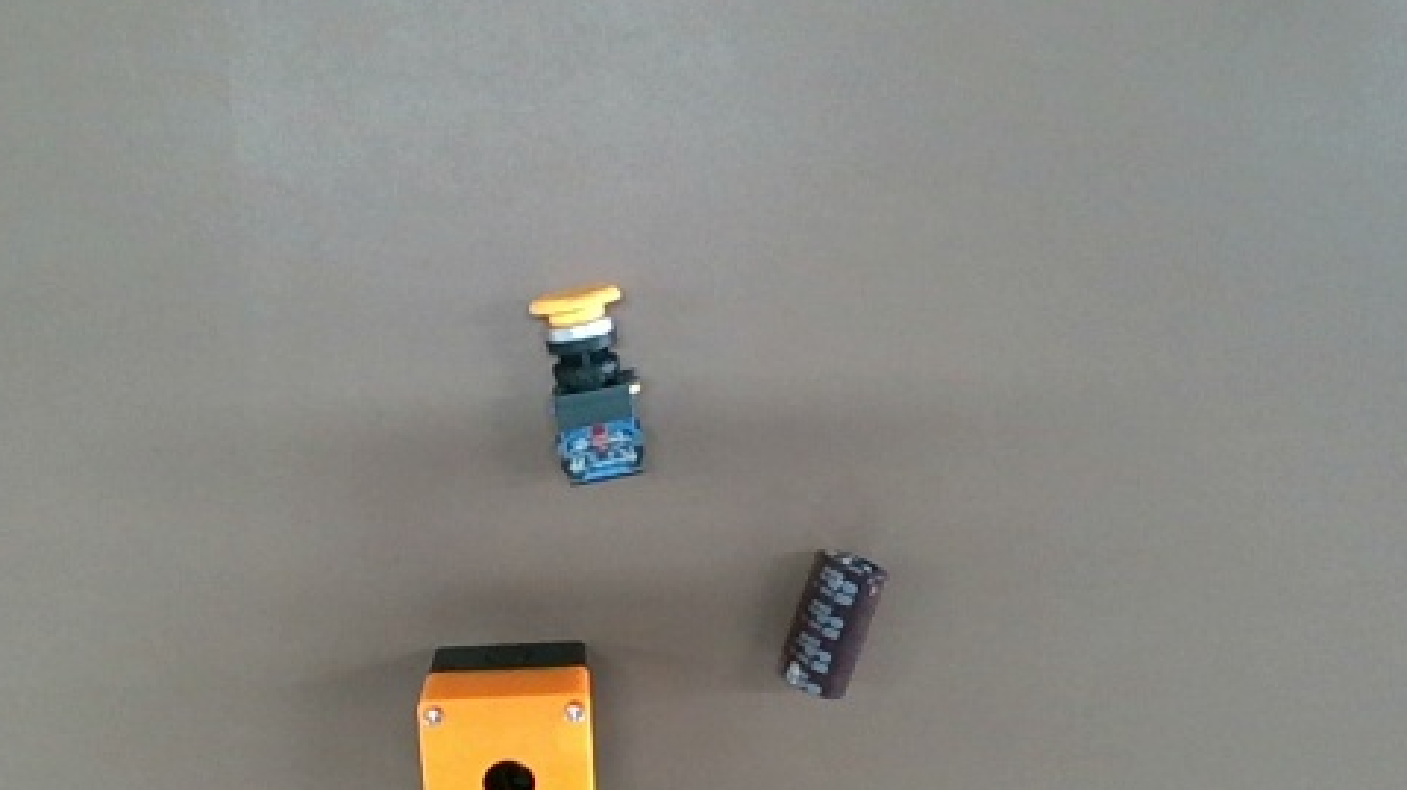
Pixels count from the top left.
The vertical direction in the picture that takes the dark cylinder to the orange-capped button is up.
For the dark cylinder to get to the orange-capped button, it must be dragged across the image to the left.
